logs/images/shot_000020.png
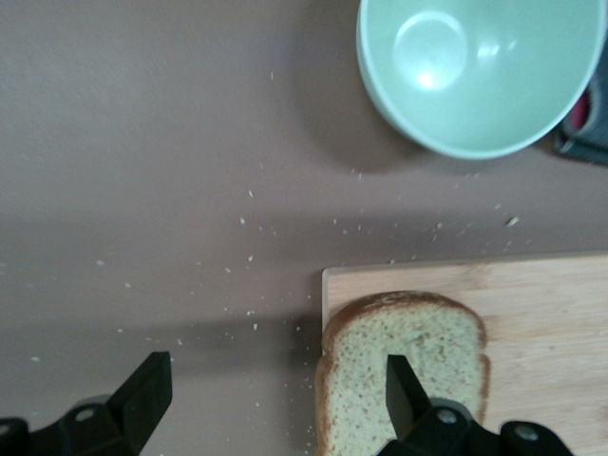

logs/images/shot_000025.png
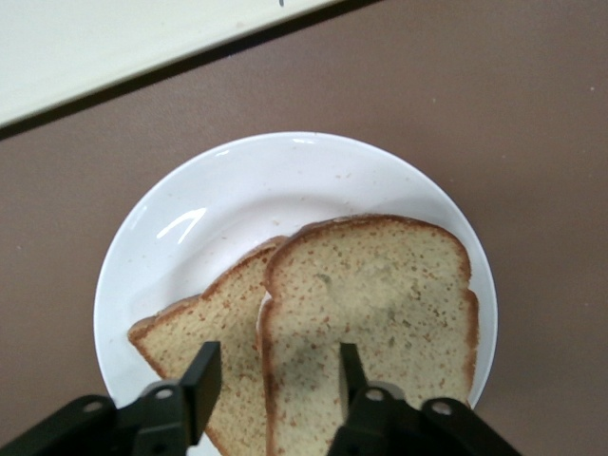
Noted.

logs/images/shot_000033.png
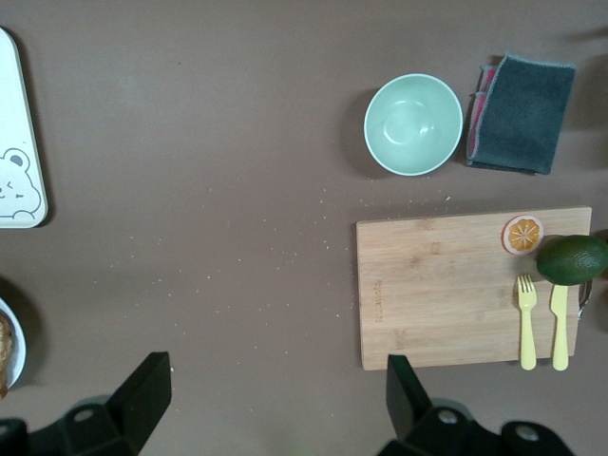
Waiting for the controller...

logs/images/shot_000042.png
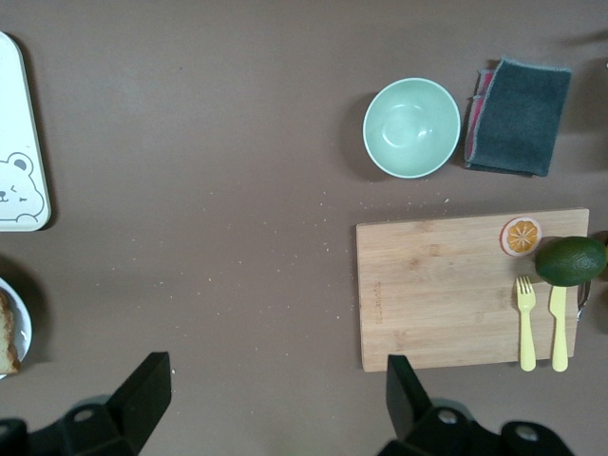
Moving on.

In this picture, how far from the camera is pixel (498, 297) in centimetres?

That's 54.3 cm.

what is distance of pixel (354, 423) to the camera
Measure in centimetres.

It's about 61.7 cm away.

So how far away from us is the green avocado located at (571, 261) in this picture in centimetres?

Approximately 47.4 cm.

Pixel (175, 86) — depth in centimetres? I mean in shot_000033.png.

48.5 cm.

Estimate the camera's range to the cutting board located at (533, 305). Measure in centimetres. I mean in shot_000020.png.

24.4 cm.

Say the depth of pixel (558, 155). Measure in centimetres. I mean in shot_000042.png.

The camera is 50.8 cm from pixel (558, 155).

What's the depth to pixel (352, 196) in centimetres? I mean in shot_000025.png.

Around 20.5 cm.

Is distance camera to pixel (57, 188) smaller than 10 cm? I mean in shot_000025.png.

no

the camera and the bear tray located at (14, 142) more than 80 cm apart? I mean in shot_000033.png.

no

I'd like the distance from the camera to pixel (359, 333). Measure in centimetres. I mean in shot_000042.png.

That's 57.6 cm.

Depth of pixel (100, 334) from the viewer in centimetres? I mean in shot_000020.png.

About 22.1 cm from the camera.

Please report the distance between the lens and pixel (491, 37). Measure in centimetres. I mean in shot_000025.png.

Somewhere near 21.1 cm.

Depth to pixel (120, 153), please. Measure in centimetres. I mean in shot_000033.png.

I'd estimate 50.7 cm.

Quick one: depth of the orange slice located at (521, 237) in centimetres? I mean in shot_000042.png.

Roughly 51.9 cm.

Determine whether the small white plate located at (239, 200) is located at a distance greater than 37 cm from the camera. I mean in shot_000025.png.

no

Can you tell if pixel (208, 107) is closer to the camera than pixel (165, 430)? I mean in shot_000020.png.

yes

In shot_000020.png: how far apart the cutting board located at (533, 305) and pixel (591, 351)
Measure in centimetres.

Somewhere around 6.2 cm.

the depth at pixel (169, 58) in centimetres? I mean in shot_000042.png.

48.3 cm.

